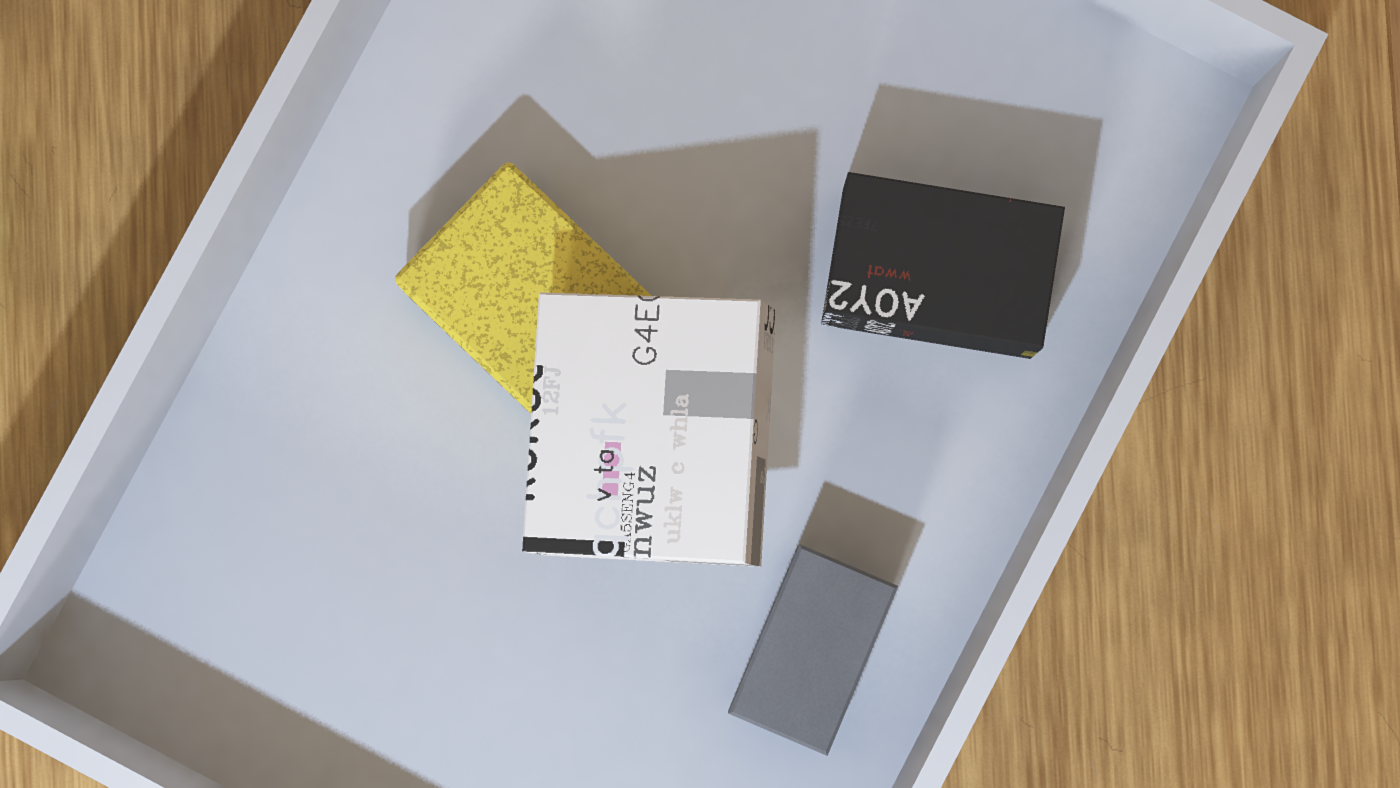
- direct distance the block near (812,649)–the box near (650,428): 10 cm
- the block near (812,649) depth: 95 cm
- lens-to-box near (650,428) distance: 92 cm
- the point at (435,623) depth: 99 cm
